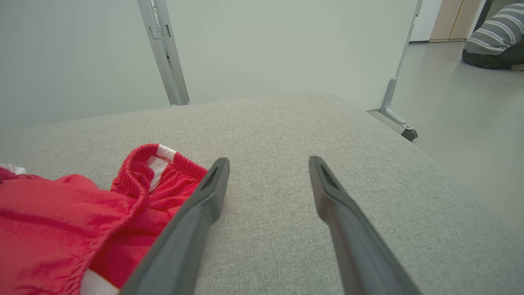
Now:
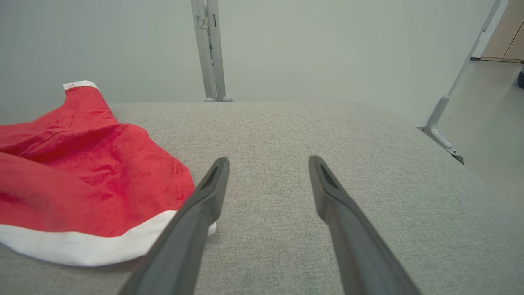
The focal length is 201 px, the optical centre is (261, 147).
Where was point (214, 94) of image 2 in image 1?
[178, 100]
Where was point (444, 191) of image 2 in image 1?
[371, 152]
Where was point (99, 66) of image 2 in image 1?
[56, 86]
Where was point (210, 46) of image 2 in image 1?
[167, 56]
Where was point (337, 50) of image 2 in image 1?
[288, 47]
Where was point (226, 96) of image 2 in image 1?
[191, 101]
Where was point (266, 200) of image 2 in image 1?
hidden
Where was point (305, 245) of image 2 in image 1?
[250, 207]
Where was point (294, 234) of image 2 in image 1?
[241, 200]
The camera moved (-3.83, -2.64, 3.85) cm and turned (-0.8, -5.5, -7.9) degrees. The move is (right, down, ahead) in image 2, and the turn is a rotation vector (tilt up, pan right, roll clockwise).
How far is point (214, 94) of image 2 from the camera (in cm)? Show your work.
In image 1: (178, 100)
Lens distortion: small
With the camera's turn undone = (178, 100) rotated by (0.8, 5.5, 7.9) degrees = (207, 89)
Shift in x = 207 - 214 = -7 px, too small to triangulate
Depth by eye ≈ 71.7 cm
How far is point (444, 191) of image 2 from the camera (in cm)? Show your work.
In image 1: (371, 152)
Lens distortion: too large to triangulate
Depth by eye ≈ 23.9 cm
